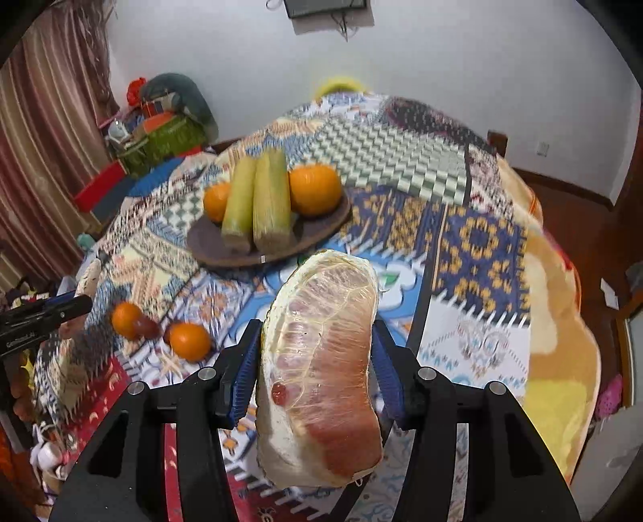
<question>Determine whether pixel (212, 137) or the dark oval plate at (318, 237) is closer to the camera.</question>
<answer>The dark oval plate at (318, 237)</answer>
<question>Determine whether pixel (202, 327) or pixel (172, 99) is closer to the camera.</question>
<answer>Pixel (202, 327)</answer>
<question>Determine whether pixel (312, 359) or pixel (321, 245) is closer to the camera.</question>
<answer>Pixel (312, 359)</answer>
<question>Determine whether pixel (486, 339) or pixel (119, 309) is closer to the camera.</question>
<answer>Pixel (486, 339)</answer>
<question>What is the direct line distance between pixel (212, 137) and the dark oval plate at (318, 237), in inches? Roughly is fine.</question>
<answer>68 inches</answer>
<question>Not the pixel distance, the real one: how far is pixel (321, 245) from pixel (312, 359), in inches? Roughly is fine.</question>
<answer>5 inches</answer>
